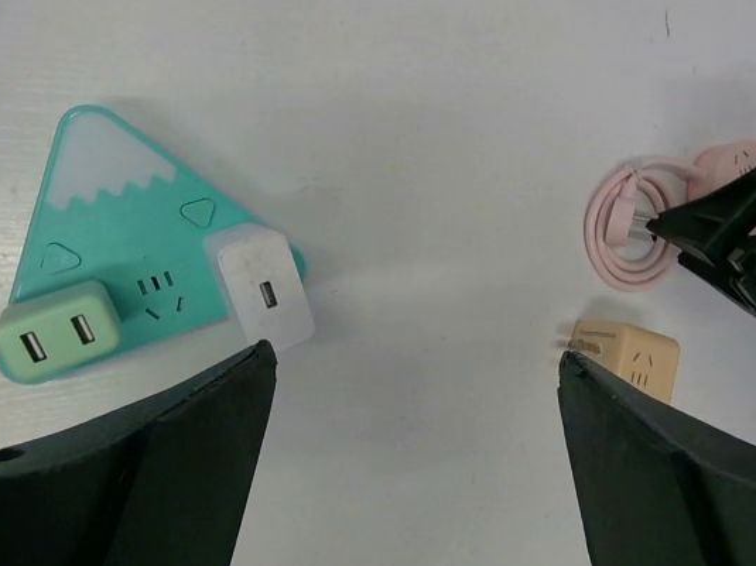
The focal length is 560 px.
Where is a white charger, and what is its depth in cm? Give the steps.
Location: (249, 256)
Edges: (227, 299), (297, 272)
Size in the image = √((297 - 227)² + (299 - 272)²) = 75 px
True size ≈ 3.3 cm
Depth = focal length · true size / size in the image = 560 · 3.3 / 75 = 24.6 cm
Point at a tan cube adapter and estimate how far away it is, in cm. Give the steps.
Location: (632, 352)
Edges: (571, 338), (675, 372)
Size in the image = √((675 - 571)² + (372 - 338)²) = 109 px
True size ≈ 7.8 cm
Depth = focal length · true size / size in the image = 560 · 7.8 / 109 = 40.1 cm
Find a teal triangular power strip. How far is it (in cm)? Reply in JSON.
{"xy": [123, 218], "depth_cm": 26.5}
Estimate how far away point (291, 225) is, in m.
0.338
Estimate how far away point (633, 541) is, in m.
0.094
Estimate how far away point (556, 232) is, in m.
0.422
